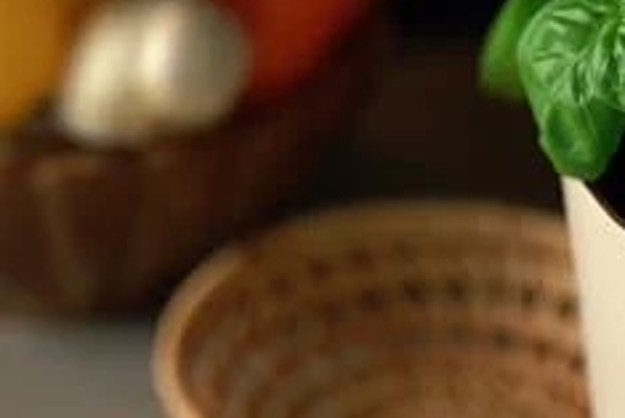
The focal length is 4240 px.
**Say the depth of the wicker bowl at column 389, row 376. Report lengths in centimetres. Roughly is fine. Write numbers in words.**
One hundred forty-one centimetres

